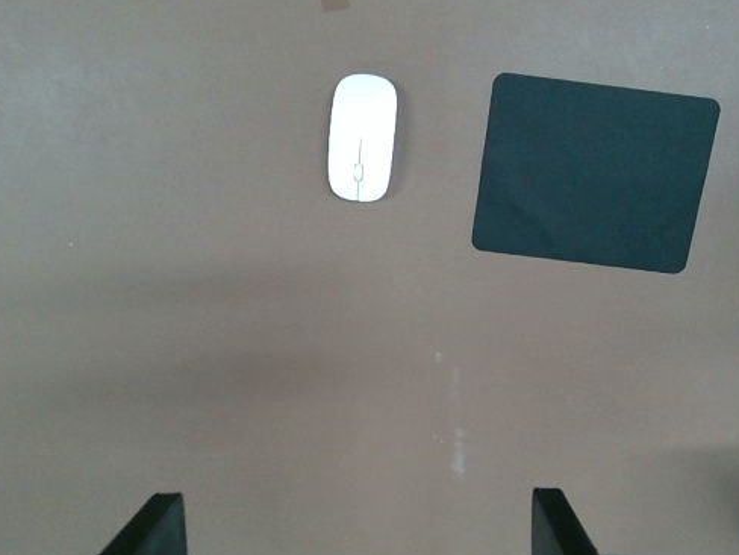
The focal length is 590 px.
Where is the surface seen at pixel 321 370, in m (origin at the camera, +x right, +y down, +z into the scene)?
(-0.047, 0.094, 0.595)

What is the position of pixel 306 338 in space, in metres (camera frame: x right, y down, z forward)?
(-0.062, 0.061, 0.589)

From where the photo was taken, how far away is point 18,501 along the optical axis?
65.0 cm

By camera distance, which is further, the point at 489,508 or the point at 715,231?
the point at 489,508

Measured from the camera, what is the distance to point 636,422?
1.916ft

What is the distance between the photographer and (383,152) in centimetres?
52.8

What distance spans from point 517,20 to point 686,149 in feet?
0.642

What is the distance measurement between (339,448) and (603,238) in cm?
33.7

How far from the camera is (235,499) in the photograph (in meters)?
0.632

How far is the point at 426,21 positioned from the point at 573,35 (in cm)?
13.1

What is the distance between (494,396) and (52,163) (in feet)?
1.593

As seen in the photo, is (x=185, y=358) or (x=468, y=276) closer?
(x=468, y=276)

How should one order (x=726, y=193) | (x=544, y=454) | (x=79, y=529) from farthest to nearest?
(x=79, y=529) > (x=544, y=454) > (x=726, y=193)

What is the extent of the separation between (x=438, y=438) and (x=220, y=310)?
25.7 cm

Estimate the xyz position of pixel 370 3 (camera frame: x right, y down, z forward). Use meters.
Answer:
(0.001, -0.243, 0.520)

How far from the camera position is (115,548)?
124 mm

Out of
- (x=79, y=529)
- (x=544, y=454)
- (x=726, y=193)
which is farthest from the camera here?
(x=79, y=529)

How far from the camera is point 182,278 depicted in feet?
1.919

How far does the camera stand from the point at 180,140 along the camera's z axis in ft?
1.827

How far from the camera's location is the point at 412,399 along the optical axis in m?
0.595

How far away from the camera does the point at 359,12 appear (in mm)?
523

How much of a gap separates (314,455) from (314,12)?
431 millimetres

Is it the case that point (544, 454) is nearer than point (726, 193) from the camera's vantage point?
No
